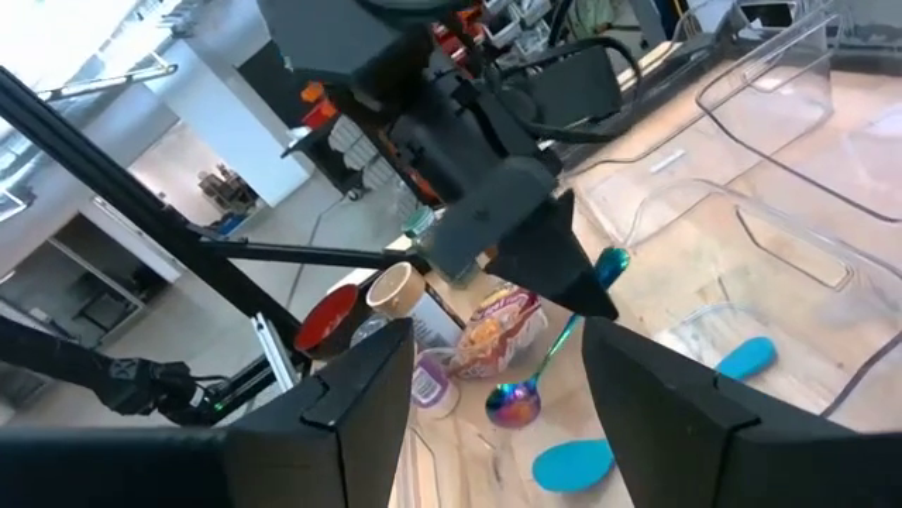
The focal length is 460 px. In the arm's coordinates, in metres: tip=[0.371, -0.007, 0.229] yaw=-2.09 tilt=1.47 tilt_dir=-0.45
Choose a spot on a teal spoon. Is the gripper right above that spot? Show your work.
Teal spoon: pixel (574, 464)
Going straight down, the gripper lands: below the picture
Error right in the picture ≈ -0.064 m
Error up in the picture ≈ 0.121 m
Picture right, in the arm's axes = (cos(yaw), sin(yaw)) = (cos(-2.09), sin(-2.09)) = (-0.496, -0.868)
Picture up, in the arm's axes = (-sin(yaw), cos(yaw)) = (0.868, -0.496)
Move = error right × picture right + error up × picture up = -0.064 × (-0.496, -0.868) + 0.121 × (0.868, -0.496) = (0.137, -0.004) m
New position = tip + move = (0.371, -0.007) + (0.137, -0.004) = (0.508, -0.011) m
Length of the move = √(0.137² + (-0.004)²) = 0.137 m
Lined up (within 0.02 m)? 0.137 ≥ 0.02, so no
